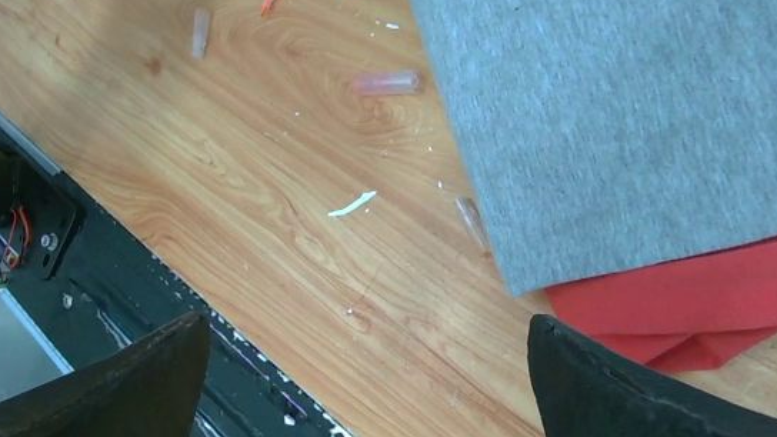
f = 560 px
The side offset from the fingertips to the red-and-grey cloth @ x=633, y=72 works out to 11.4 centimeters to the right.
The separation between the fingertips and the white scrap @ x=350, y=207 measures 18.4 centimeters.
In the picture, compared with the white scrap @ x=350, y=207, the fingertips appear lower.
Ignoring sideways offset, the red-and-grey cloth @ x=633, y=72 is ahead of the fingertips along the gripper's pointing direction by 12.1 centimeters.
